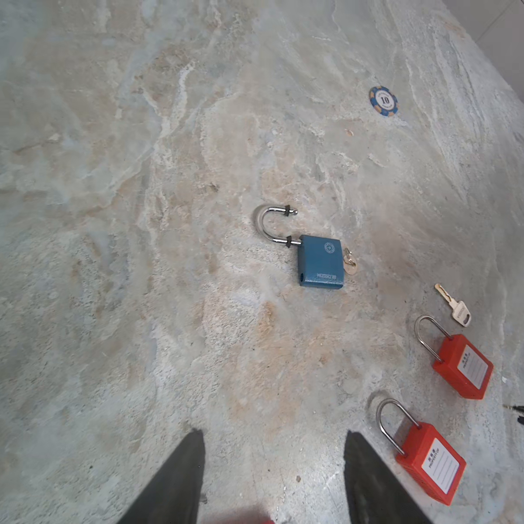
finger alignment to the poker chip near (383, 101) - 142 millimeters to the right, 109 millimeters up.
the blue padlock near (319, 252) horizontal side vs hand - Right.
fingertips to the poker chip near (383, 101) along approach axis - 358 millimeters.
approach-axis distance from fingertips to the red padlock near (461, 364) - 150 millimeters.
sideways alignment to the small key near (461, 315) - 208 millimeters to the right.
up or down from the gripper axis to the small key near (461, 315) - Down.
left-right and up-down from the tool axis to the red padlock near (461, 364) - 181 millimeters to the right, 105 millimeters down.
